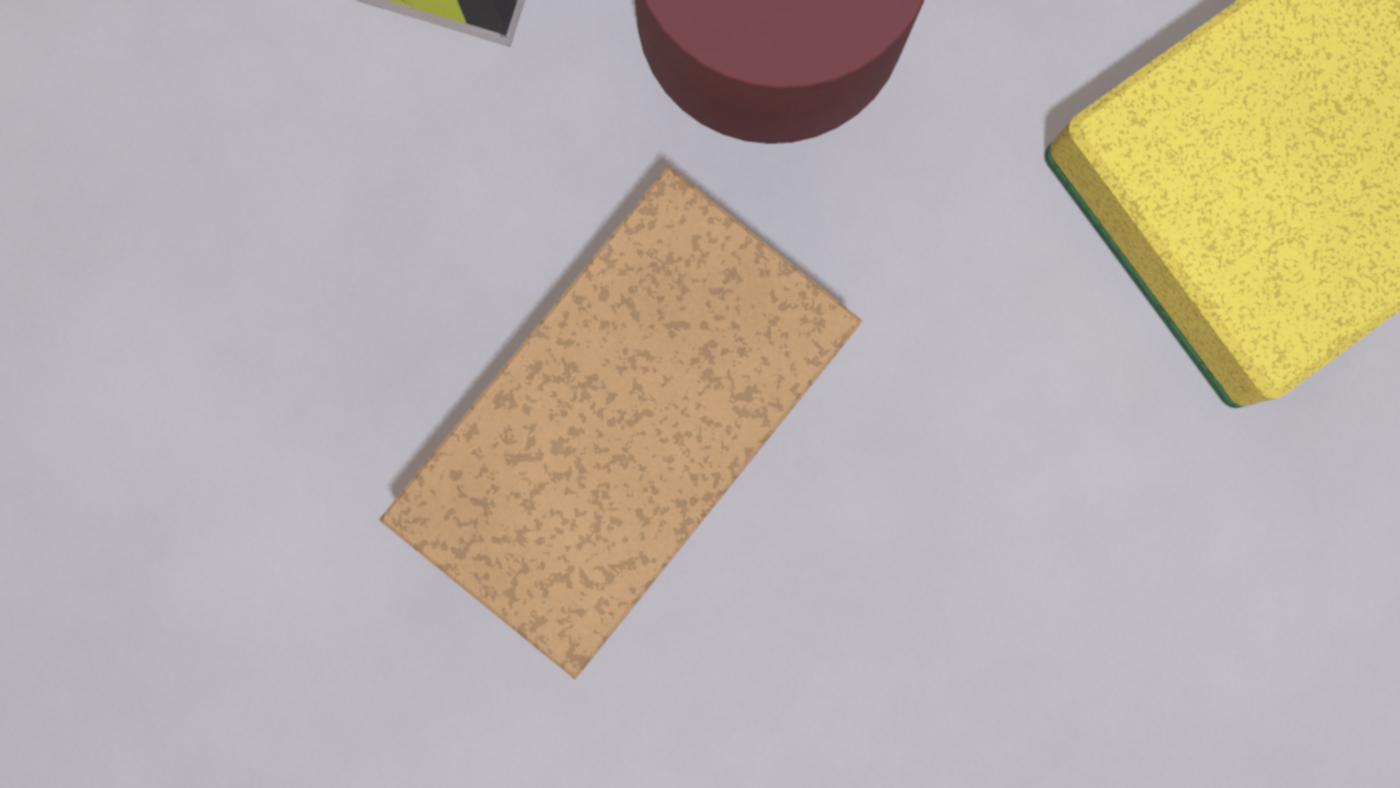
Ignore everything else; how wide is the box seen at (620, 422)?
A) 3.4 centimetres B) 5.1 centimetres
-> B)
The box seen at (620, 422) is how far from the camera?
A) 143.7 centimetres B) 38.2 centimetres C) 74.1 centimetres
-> B)
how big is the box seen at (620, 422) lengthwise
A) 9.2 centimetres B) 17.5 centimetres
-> A)
